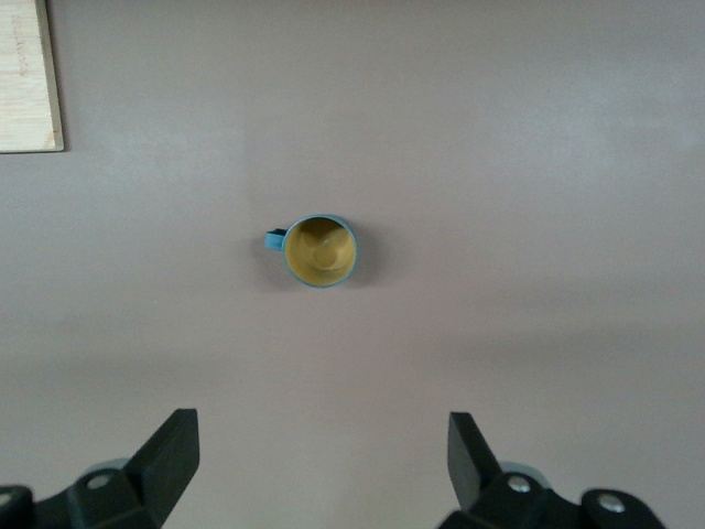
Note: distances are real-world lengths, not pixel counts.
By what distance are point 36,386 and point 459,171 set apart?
0.660 m

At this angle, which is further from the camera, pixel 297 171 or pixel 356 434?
pixel 356 434

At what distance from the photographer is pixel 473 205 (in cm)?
55.6

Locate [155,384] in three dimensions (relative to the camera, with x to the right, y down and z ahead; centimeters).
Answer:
(-28.2, 16.7, 60.0)

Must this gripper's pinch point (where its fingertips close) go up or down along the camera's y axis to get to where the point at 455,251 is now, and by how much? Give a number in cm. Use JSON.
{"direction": "up", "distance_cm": 7.9}

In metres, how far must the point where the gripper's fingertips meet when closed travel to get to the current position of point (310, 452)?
0.499

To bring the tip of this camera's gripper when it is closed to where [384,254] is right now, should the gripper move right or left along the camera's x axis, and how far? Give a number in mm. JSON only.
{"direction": "right", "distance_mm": 50}

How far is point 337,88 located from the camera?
0.535m

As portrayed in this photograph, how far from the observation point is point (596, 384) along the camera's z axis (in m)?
0.591

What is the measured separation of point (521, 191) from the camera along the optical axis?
1.811ft

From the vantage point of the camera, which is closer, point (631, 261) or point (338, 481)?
point (631, 261)

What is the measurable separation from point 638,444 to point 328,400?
1.467ft

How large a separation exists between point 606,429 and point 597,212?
1.014 feet

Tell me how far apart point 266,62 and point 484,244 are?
0.363m

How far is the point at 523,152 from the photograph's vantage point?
1.786 ft

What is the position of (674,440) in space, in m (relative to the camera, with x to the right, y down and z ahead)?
(0.455, 0.248, 0.602)

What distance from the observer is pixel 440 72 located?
0.531 metres

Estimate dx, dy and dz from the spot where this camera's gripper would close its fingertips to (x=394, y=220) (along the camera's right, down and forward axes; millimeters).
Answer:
(63, -119, 397)

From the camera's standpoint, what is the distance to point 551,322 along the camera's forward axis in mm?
578

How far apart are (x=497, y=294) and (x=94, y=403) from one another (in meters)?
0.588

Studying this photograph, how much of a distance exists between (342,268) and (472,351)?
0.214m

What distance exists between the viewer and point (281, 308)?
1.906ft

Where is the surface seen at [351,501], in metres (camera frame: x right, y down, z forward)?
(-0.005, 0.348, 0.625)

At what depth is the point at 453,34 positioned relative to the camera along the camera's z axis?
1.718ft

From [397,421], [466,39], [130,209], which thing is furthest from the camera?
[397,421]

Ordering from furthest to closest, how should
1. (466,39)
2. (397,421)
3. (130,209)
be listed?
1. (397,421)
2. (130,209)
3. (466,39)
